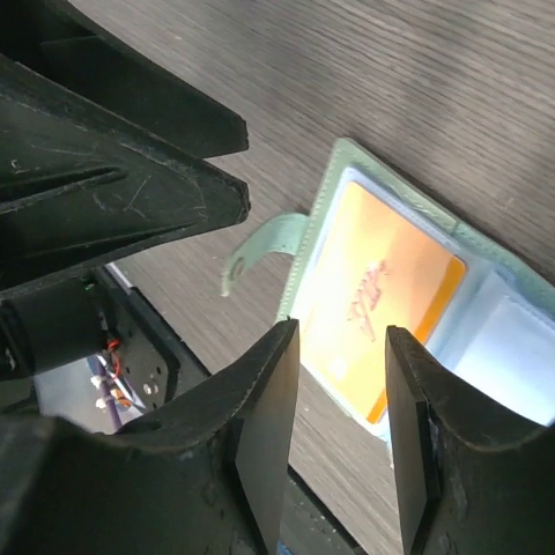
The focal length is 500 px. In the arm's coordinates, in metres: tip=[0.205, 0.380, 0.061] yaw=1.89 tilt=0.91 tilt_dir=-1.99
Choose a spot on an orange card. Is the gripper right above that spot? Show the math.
Orange card: pixel (386, 276)
Going straight down, the gripper lands at: (410, 304)
Offset right in the picture ≈ -0.010 m
Offset up in the picture ≈ 0.008 m
Picture right, in the arm's axes = (cos(yaw), sin(yaw)) = (cos(1.89), sin(1.89)) = (-0.314, 0.949)
Picture up, in the arm's axes = (-sin(yaw), cos(yaw)) = (-0.949, -0.314)
Move = offset right × picture right + offset up × picture up = -0.010 × (-0.314, 0.949) + 0.008 × (-0.949, -0.314) = (-0.004, -0.012) m
Goal = tip + move = (0.205, 0.380) + (-0.004, -0.012) = (0.201, 0.368) m
Length of the move = √((-0.004)² + (-0.012)²) = 0.013 m
Lined up (within 0.02 m)? 0.013 < 0.02, so yes
